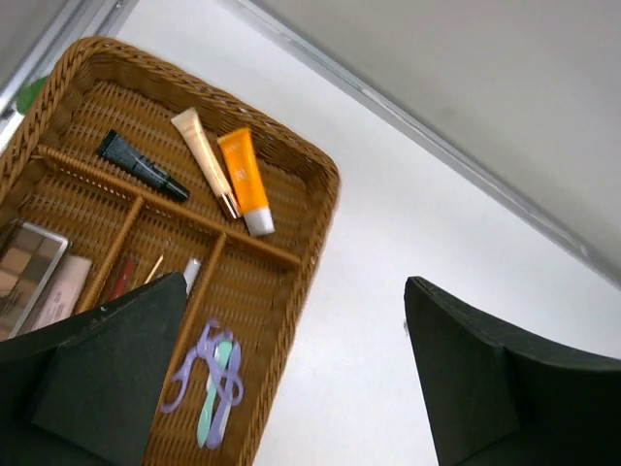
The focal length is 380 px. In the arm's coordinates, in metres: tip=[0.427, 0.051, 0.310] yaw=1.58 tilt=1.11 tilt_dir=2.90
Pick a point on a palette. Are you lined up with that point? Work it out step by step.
Palette: at (24, 277)
Spot straight below the gripper: (181, 294)
Offset right in the picture: about -0.134 m
Offset up in the picture: about 0.012 m
Picture right, in the arm's axes = (cos(yaw), sin(yaw)) = (cos(1.58), sin(1.58)) = (-0.009, 1.000)
Picture up, in the arm's axes = (-sin(yaw), cos(yaw)) = (-1.000, -0.009)
Move = offset right * picture right + offset up * picture up = -0.134 * (-0.009, 1.000) + 0.012 * (-1.000, -0.009) = (-0.011, -0.134) m
New position = tip + move = (0.427, 0.051) + (-0.011, -0.134) = (0.416, -0.083) m
Length of the move = sqrt((-0.011)^2 + (-0.134)^2) = 0.134 m
Lined up (within 0.02 m)? 0.134 >= 0.02, so no
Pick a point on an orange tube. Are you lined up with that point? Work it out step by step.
Orange tube: at (244, 175)
Spot straight below the gripper: (181, 294)
Offset right in the picture: about 0.051 m
Offset up in the picture: about 0.128 m
Picture right, in the arm's axes = (cos(yaw), sin(yaw)) = (cos(1.58), sin(1.58)) = (-0.009, 1.000)
Picture up, in the arm's axes = (-sin(yaw), cos(yaw)) = (-1.000, -0.009)
Move = offset right * picture right + offset up * picture up = 0.051 * (-0.009, 1.000) + 0.128 * (-1.000, -0.009) = (-0.128, 0.050) m
New position = tip + move = (0.427, 0.051) + (-0.128, 0.050) = (0.299, 0.101) m
Length of the move = sqrt((-0.128)^2 + 0.050^2) = 0.137 m
Lined up (within 0.02 m)? 0.137 >= 0.02, so no
